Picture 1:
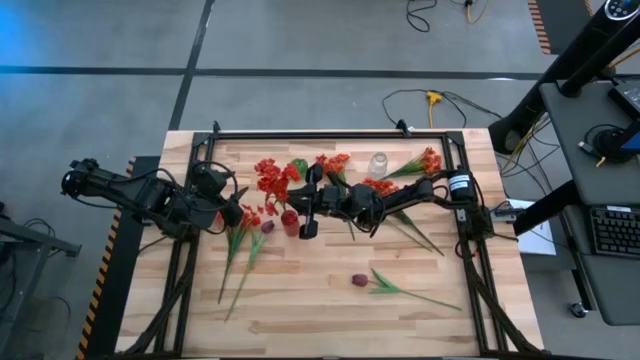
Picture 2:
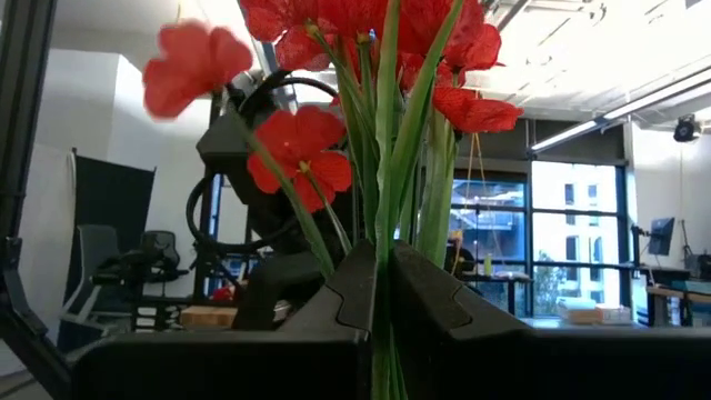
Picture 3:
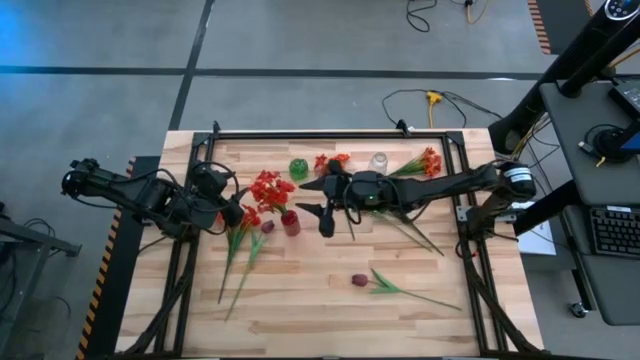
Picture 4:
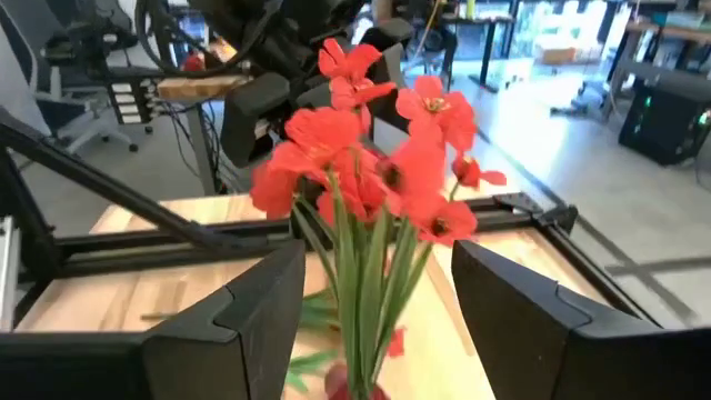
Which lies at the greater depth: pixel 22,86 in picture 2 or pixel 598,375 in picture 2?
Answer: Pixel 22,86 in picture 2
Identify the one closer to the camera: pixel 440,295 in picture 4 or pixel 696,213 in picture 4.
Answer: Pixel 440,295 in picture 4
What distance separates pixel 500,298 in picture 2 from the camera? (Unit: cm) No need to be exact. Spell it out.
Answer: Three hundred ninety-nine centimetres
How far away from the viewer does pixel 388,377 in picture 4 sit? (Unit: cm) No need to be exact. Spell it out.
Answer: Thirty-seven centimetres
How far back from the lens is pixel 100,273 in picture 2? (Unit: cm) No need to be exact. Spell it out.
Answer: One hundred twenty-four centimetres
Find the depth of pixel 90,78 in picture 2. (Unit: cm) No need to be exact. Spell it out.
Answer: Three hundred twenty centimetres
